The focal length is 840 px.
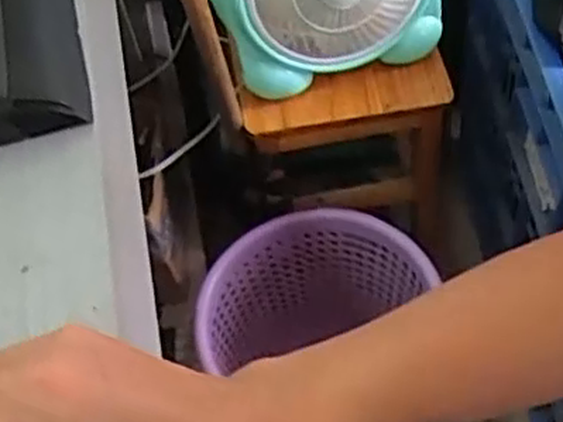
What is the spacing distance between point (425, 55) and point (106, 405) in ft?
2.294

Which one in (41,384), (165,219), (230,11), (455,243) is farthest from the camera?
(455,243)

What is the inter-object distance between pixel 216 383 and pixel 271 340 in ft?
2.512

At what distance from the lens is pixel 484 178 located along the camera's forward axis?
1150 mm

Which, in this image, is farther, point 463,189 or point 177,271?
point 463,189

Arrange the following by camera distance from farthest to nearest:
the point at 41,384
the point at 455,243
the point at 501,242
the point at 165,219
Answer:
the point at 455,243 → the point at 501,242 → the point at 165,219 → the point at 41,384

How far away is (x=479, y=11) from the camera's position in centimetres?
103.1

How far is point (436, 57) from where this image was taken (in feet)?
2.962

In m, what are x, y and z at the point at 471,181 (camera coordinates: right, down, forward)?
(0.284, -0.044, 1.230)

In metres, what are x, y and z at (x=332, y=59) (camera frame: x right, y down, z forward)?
(0.053, -0.155, 0.870)

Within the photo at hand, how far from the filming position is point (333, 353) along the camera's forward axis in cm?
33.7

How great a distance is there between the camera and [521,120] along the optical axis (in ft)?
3.085

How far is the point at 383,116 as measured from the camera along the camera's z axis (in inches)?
34.69

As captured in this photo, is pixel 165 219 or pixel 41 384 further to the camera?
pixel 165 219

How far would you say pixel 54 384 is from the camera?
0.872ft

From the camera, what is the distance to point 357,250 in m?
1.018

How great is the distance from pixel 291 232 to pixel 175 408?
71.8cm

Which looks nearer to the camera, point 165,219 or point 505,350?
point 505,350

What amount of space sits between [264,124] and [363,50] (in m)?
0.129

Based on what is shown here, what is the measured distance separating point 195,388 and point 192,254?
2.434 ft

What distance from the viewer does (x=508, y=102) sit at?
98.3 centimetres

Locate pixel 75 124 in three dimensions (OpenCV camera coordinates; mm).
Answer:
(-117, -49, 493)

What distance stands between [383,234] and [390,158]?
0.278 meters
